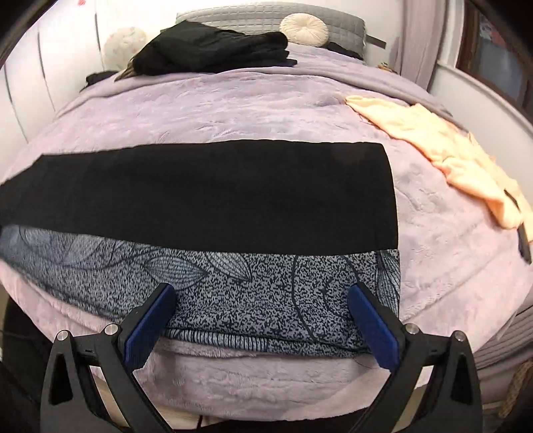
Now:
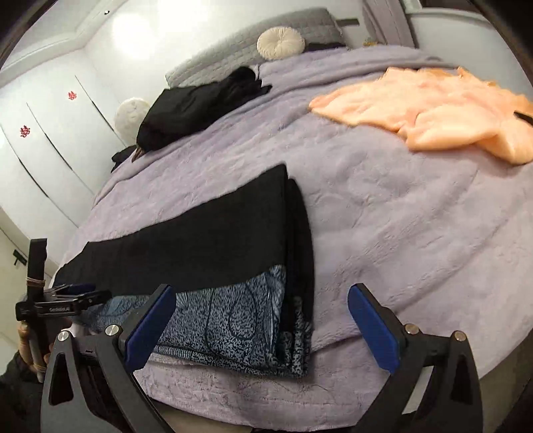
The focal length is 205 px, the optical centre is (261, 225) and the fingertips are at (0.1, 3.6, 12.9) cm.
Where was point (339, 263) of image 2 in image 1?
[407, 251]
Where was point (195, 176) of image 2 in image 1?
[208, 111]
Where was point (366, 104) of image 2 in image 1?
[408, 126]
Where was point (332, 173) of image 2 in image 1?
[398, 171]
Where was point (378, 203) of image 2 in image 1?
[426, 211]
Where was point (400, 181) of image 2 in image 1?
[441, 202]
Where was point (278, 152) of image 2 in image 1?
[324, 125]
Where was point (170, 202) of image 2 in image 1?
[178, 127]
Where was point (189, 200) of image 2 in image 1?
[212, 132]
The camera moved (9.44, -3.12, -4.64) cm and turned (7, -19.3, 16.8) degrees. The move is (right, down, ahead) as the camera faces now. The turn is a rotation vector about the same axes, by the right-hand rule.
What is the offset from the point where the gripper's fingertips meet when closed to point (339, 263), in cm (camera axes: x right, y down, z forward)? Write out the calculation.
Same point in image 1: (407, 251)
Lens distortion: too large to triangulate
Estimated depth ≈ 12.5 cm
Right of the camera ≈ 5.1 cm
Down from the camera ≈ 2.4 cm
From the fingertips = (right, down, depth) - fingertips = (5.1, 2.4, 12.5) - (0.1, 3.6, 12.9) = (5.0, -1.2, -0.4) cm
Is that point where the fingertips would close? maybe
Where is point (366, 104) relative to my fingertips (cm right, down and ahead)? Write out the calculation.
Same point in image 1: (408, 126)
Lens distortion: too large to triangulate
Estimated depth ≈ 21.0 cm
Right of the camera ≈ 13.8 cm
Down from the camera ≈ -16.0 cm
From the fingertips = (right, down, depth) - fingertips = (13.8, -16.0, 21.0) - (0.1, 3.6, 12.9) = (13.7, -19.6, 8.1) cm
Is that point where the fingertips would close? no
